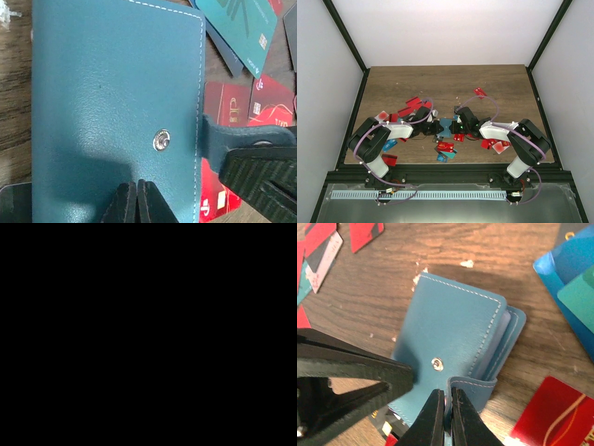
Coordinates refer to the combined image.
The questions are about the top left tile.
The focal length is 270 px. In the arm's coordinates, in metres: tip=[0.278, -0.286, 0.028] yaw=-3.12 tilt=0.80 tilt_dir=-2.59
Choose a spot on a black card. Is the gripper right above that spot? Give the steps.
Black card: pixel (13, 221)
Where the gripper would land: (103, 182)
Offset right in the picture ~ -0.036 m
Offset up in the picture ~ -0.004 m
Picture right, in the arm's axes = (cos(yaw), sin(yaw)) = (cos(-3.12), sin(-3.12)) = (-1.000, -0.022)
Picture up, in the arm's axes = (-sin(yaw), cos(yaw)) = (0.022, -1.000)
Move = offset right * picture right + offset up * picture up = -0.036 * (-1.000, -0.022) + (-0.004) * (0.022, -1.000) = (0.036, 0.005) m
Goal = tip + move = (0.278, -0.286) + (0.036, 0.005) = (0.314, -0.281) m
Length of the move = sqrt(0.036**2 + 0.005**2) = 0.036 m
Lined up (within 0.02 m)? 0.036 >= 0.02, so no
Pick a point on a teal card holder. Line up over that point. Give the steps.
Teal card holder: pixel (118, 84)
Where the gripper would land: (103, 182)
Offset right in the picture ~ -0.007 m (measured parallel to the ground, though from here the point appears right of the landing spot)
Offset up in the picture ~ 0.041 m
Picture right, in the arm's axes = (cos(yaw), sin(yaw)) = (cos(-3.12), sin(-3.12)) = (-1.000, -0.022)
Picture up, in the arm's axes = (-sin(yaw), cos(yaw)) = (0.022, -1.000)
Move = offset right * picture right + offset up * picture up = -0.007 * (-1.000, -0.022) + 0.041 * (0.022, -1.000) = (0.008, -0.041) m
Goal = tip + move = (0.278, -0.286) + (0.008, -0.041) = (0.286, -0.327) m
Length of the move = sqrt(0.008**2 + (-0.041)**2) = 0.042 m
Lined up to begin with (within 0.02 m)? 0.042 >= 0.02, so no
